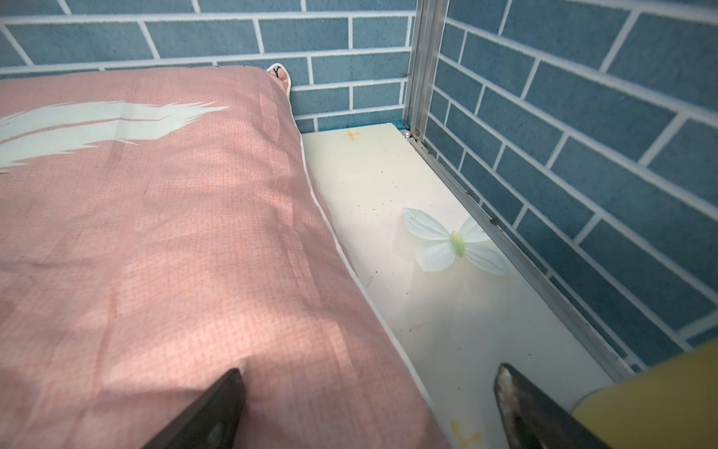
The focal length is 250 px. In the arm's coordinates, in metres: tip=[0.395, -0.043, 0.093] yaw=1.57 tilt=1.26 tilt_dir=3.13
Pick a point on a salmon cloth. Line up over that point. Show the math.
Salmon cloth: pixel (155, 232)
Going straight down, the gripper lands at: (360, 373)
Offset right in the picture ~ -0.111 m
Offset up in the picture ~ 0.062 m
Picture right, in the arm's axes = (cos(yaw), sin(yaw)) = (cos(1.57), sin(1.57)) = (0.001, 1.000)
Picture up, in the arm's axes = (-sin(yaw), cos(yaw)) = (-1.000, 0.001)
Move = offset right * picture right + offset up * picture up = -0.111 * (0.001, 1.000) + 0.062 * (-1.000, 0.001) = (-0.062, -0.111) m
Goal = tip + move = (0.395, -0.043) + (-0.062, -0.111) = (0.333, -0.154) m
Length of the move = sqrt((-0.062)**2 + (-0.111)**2) = 0.127 m
Lined up already (within 0.02 m)? 0.127 >= 0.02, so no
